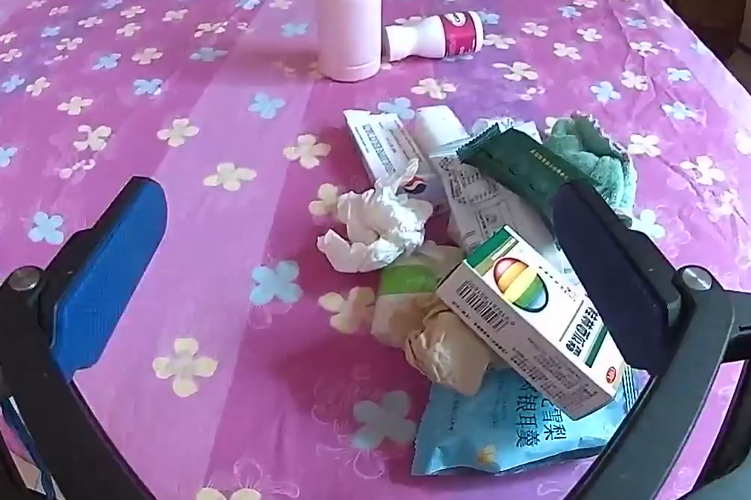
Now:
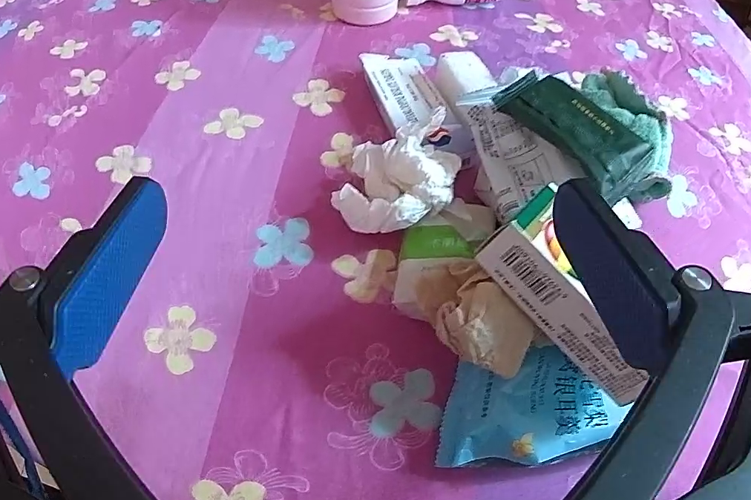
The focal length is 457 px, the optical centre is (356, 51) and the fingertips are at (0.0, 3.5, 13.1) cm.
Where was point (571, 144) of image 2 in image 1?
[527, 191]
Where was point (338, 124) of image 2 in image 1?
[324, 175]
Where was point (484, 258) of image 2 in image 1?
[443, 292]
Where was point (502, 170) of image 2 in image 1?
[468, 215]
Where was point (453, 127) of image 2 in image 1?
[427, 177]
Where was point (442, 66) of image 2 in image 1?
[419, 120]
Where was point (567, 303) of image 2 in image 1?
[515, 329]
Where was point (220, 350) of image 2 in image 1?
[220, 374]
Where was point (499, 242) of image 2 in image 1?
[454, 278]
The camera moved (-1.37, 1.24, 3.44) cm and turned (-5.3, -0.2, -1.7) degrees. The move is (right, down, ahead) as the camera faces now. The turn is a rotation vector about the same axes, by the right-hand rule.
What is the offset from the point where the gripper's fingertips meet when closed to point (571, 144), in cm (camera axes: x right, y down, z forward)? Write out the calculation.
Same point in image 1: (527, 191)
Lens distortion: too large to triangulate
Depth by eye ~ 21.3 cm
Right of the camera ~ 11.0 cm
Down from the camera ~ 4.8 cm
From the fingertips = (right, down, depth) - fingertips = (11.0, 4.8, 21.3) - (0.0, 3.5, 13.1) = (11.0, 1.3, 8.2) cm
Is that point where the fingertips would close? no
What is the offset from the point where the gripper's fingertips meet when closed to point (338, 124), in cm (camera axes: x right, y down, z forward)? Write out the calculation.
Same point in image 1: (324, 175)
Lens distortion: small
Corrected for the turn = (324, 175) rotated by (5.3, 0.2, 1.7) degrees = (323, 130)
Parallax in x = 323 - 338 = -15 px
Pixels from centre = 323 - 356 = -33 px
Depth = (focal length * move right - pixels from centre * move ahead) / parallax = (457 * (-1.37) - (-33) * 3.44) / (-15) = (-626.09 - (-113.52)) / (-15) = -512.57 / (-15) = 34.2 cm
Right of the camera = (x - centre x) * depth / focal length = (338 - 356) * 34.2 / 457 = -1.3 cm
Down from the camera = (y - centre y) * depth / focal length = (124 - 51) * 34.2 / 457 = 5.5 cm
From the fingertips = (right, down, depth) - fingertips = (-1.3, 5.5, 34.2) - (0.0, 3.5, 13.1) = (-1.3, 2.0, 21.1) cm
Is that point where the fingertips would close? no
